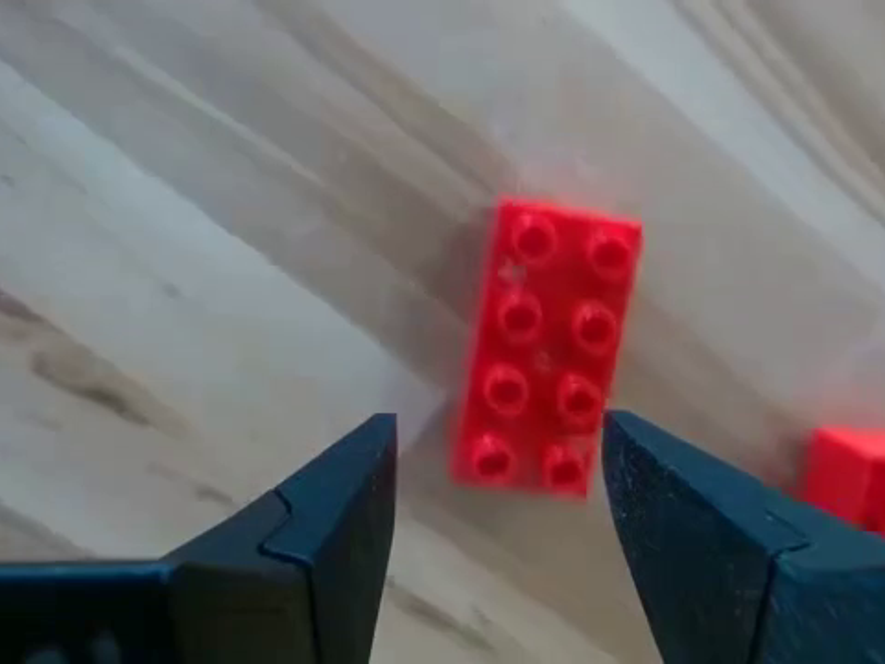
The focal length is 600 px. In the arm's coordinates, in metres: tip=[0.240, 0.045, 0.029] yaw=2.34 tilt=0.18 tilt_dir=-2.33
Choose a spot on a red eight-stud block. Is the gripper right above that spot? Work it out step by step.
Red eight-stud block: at (548, 345)
Where the gripper would land: (499, 401)
Error right in the picture ≈ 0.010 m
Error up in the picture ≈ 0.011 m
Picture right, in the arm's axes = (cos(yaw), sin(yaw)) = (cos(2.34), sin(2.34)) = (-0.696, 0.718)
Picture up, in the arm's axes = (-sin(yaw), cos(yaw)) = (-0.718, -0.696)
Move = error right × picture right + error up × picture up = 0.010 × (-0.696, 0.718) + 0.011 × (-0.718, -0.696) = (-0.015, 0.000) m
Goal = tip + move = (0.240, 0.045) + (-0.015, 0.000) = (0.225, 0.045) m
Distance to move = √((-0.015)² + 0.000²) = 0.015 m
Lined up (within 0.02 m)? 0.015 < 0.02, so yes
